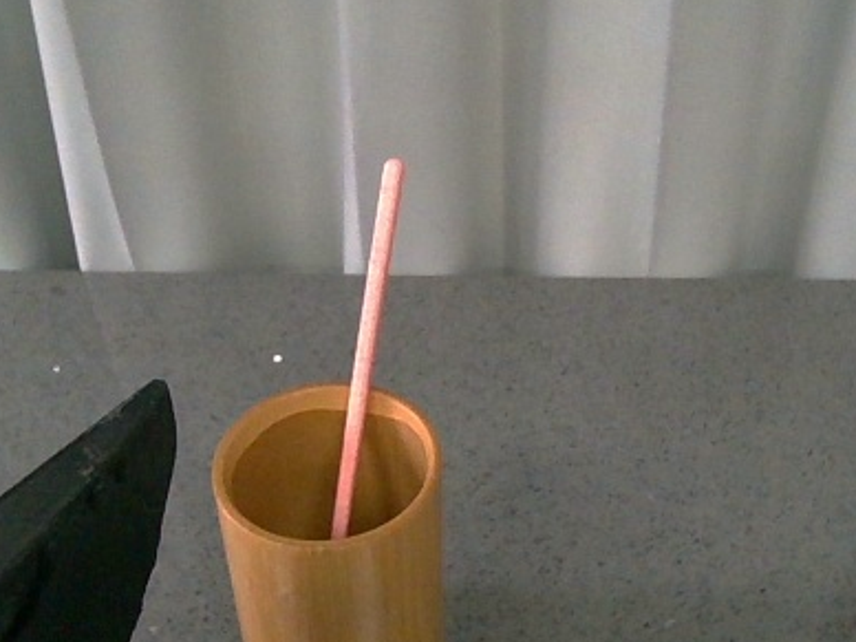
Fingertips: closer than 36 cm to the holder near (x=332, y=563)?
yes
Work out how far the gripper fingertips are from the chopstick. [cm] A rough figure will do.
24 cm
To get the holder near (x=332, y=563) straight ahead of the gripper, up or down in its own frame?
down
